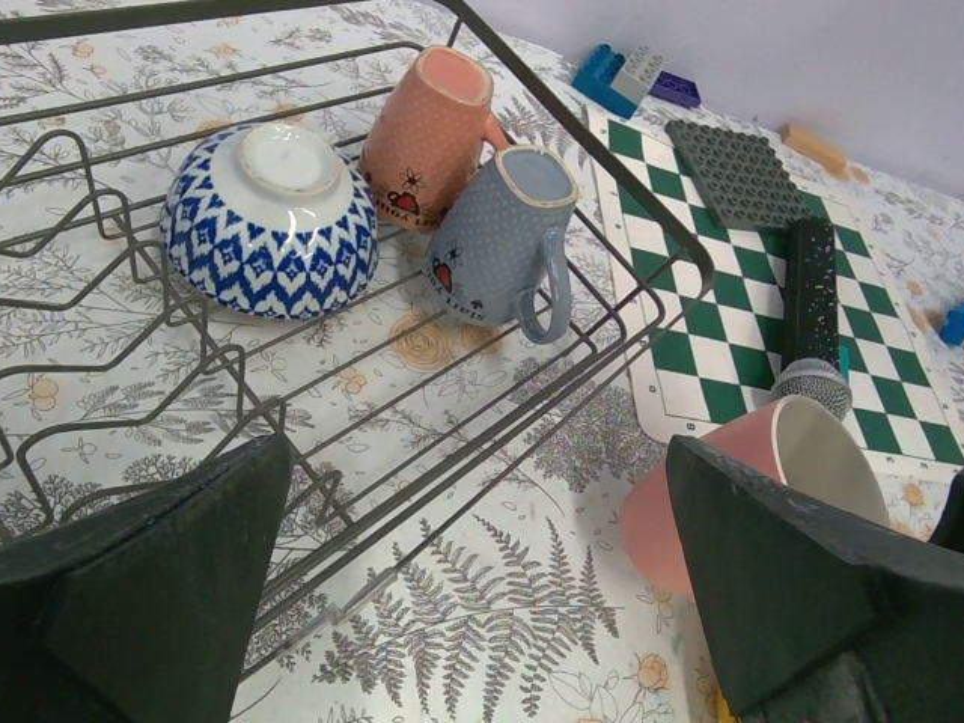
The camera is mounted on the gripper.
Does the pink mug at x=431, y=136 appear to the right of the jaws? No.
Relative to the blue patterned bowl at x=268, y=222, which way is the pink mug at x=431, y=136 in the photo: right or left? Right.
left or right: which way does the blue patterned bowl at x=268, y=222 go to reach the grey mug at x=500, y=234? Right.
